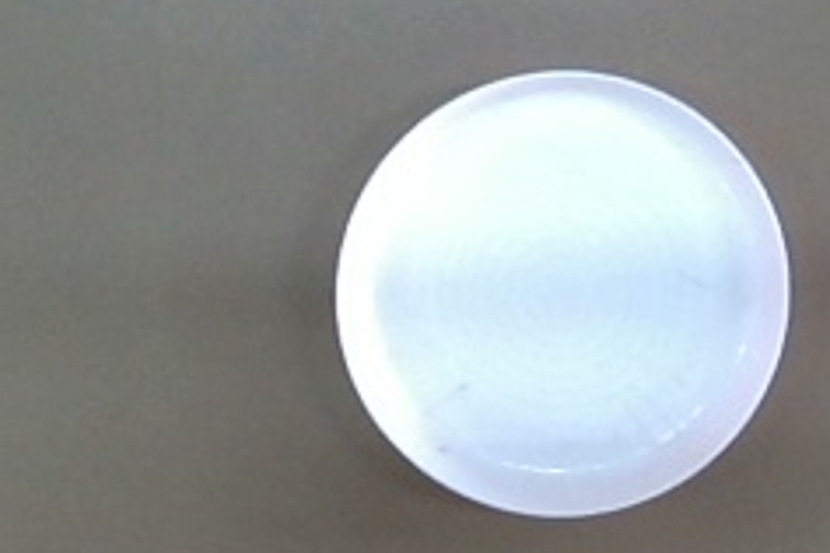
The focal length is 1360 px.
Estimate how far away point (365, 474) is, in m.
0.582
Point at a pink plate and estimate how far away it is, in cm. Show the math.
Position in the image: (569, 292)
Edge pixels: (337, 294), (789, 294)
Size in pixels = 789 − 337 = 452 px
Actual size ≈ 18.6 cm
Depth = focal length × actual size / size in pixels = 1360 × 18.6 / 452 = 56.0 cm
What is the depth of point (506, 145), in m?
0.554
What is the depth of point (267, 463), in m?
0.580
